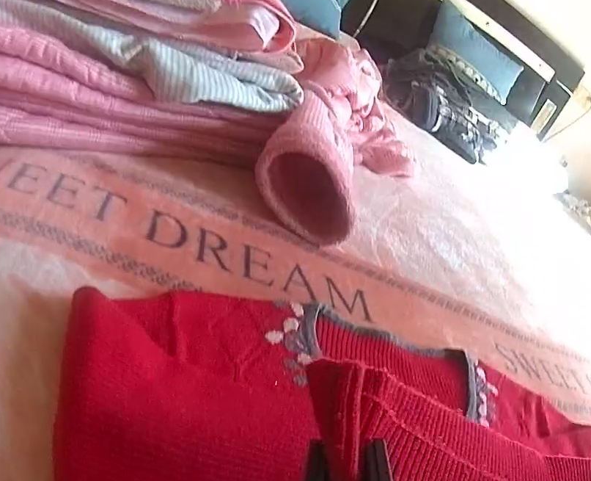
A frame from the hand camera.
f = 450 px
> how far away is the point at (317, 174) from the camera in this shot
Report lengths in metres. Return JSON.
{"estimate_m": 0.420}
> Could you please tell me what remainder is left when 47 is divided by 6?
The remainder is 5.
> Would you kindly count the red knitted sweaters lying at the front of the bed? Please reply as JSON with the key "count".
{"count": 1}
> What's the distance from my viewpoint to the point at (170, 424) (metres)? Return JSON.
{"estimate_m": 0.202}
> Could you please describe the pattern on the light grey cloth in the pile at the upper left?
The light grey cloth has a pattern of thin stripes.
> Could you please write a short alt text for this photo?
A red knitted garment lies on a bed with folded pink fabrics and other clothes behind it.
